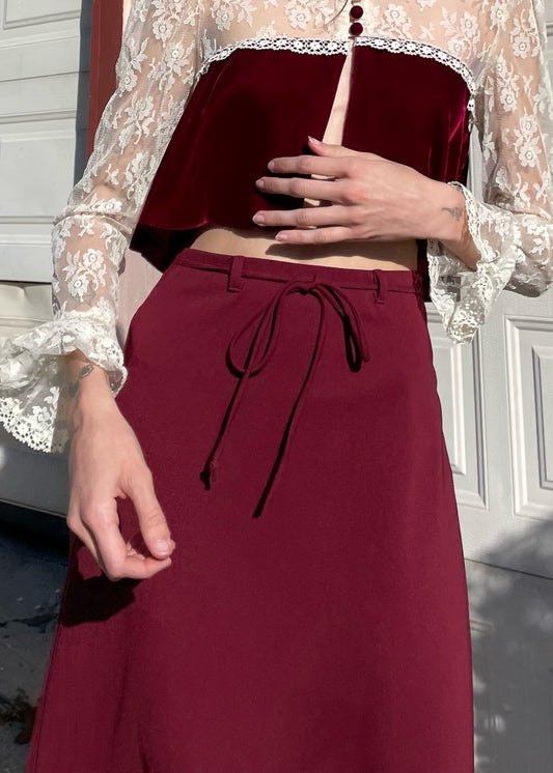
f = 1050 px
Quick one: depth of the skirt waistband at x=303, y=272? ~110.3 centimeters
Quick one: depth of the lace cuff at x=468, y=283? ~119.4 centimeters
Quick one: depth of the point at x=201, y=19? ~114.7 centimeters
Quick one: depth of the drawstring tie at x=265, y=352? ~107.2 centimeters
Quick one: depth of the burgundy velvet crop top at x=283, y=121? ~111.1 centimeters
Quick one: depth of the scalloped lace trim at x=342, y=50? ~112.7 centimeters
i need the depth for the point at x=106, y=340 ~105.4 centimeters
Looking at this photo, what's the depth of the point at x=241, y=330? ~108.3 centimeters
